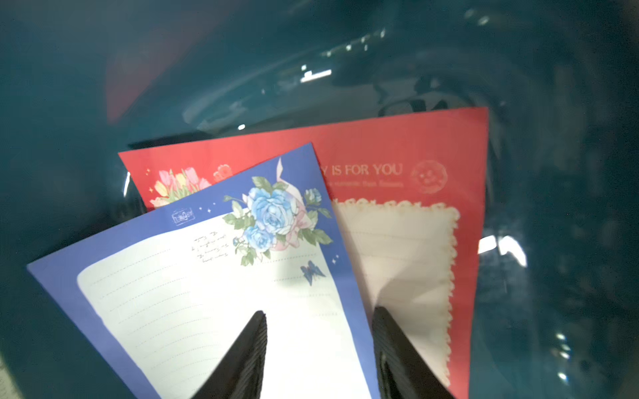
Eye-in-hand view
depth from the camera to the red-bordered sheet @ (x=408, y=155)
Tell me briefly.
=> I'd estimate 7.4 cm.
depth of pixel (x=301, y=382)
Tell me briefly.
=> I'd estimate 11.7 cm.
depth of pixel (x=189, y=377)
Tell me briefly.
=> I'd estimate 14.1 cm.
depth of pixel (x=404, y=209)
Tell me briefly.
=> I'd estimate 8.0 cm.
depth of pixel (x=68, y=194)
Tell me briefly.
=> I'd estimate 11.9 cm.
